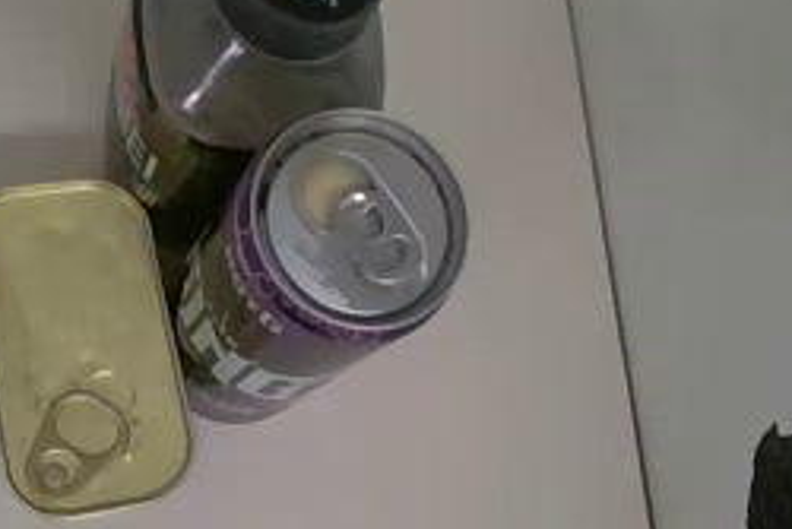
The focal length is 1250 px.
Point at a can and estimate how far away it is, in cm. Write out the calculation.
Position in the image: (334, 251)
Opposite edges: (250, 170), (361, 355)
Apparent size = sqrt((361 - 250)**2 + (355 - 170)**2) = 216 px
Actual size ~ 5.0 cm
Depth = focal length * actual size / apparent size = 1250 * 5.0 / 216 = 28.9 cm
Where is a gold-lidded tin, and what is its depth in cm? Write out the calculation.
Position in the image: (58, 258)
Opposite edges: (48, 185), (108, 509)
Apparent size = sqrt((108 - 48)**2 + (509 - 185)**2) = 330 px
Actual size ~ 9.8 cm
Depth = focal length * actual size / apparent size = 1250 * 9.8 / 330 = 37.1 cm
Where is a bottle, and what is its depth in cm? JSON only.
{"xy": [248, 36], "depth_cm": 29.7}
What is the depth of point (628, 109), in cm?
47.6
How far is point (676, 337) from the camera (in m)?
0.462
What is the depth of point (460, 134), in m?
0.478
